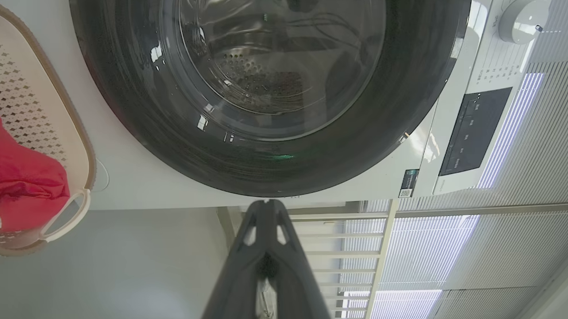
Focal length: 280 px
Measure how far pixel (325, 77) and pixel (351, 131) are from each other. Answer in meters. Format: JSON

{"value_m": 0.09}

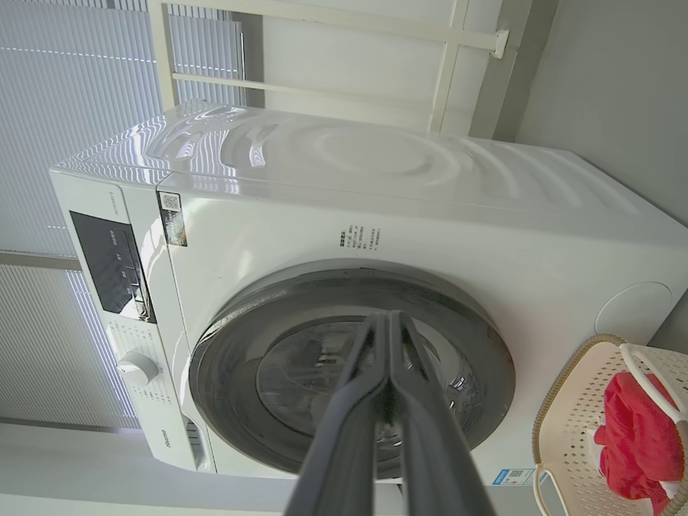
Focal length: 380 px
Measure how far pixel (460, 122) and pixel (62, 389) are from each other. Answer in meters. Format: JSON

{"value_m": 2.35}

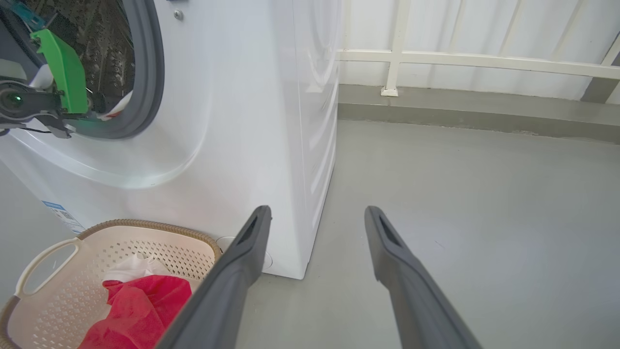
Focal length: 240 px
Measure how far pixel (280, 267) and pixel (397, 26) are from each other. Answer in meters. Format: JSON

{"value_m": 0.99}

